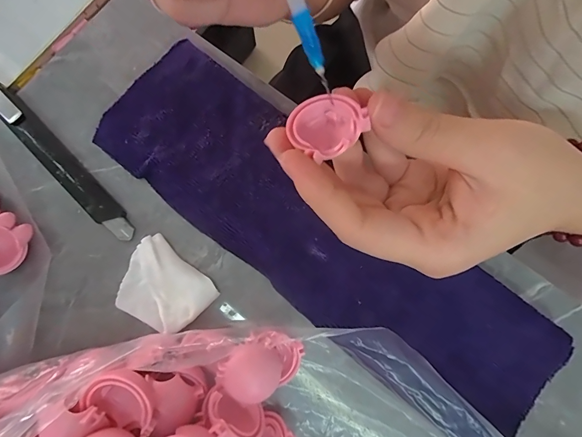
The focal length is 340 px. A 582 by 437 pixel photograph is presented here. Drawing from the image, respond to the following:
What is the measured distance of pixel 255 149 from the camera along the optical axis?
0.20 meters

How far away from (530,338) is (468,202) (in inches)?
3.62

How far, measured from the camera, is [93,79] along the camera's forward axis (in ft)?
0.72

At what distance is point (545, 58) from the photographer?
19.6 centimetres

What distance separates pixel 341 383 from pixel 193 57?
208 mm

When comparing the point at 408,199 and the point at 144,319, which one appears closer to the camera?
the point at 408,199

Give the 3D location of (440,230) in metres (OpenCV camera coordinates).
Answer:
(0.058, 0.005, 0.138)

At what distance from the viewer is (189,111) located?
206 mm

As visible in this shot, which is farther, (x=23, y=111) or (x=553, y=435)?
(x=23, y=111)

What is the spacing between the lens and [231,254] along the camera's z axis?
0.20 meters

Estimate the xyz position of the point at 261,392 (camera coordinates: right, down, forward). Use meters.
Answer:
(-0.014, 0.082, 0.161)

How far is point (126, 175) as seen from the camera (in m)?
0.21

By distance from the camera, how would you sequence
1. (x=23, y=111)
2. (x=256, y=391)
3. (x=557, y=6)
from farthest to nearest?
(x=23, y=111), (x=557, y=6), (x=256, y=391)

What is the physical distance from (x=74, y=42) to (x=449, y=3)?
233 millimetres

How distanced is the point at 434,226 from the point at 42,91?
24.7 centimetres

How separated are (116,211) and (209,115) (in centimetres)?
7.9

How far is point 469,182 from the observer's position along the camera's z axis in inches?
5.63

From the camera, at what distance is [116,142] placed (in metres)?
0.20

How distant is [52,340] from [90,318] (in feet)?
0.07

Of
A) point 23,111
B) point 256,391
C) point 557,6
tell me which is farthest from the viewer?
point 23,111

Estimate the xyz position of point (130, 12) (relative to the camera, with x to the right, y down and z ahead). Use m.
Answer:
(-0.110, -0.141, 0.229)

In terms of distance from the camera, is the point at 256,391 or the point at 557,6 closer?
the point at 256,391

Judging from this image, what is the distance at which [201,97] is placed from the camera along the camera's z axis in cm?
20.8
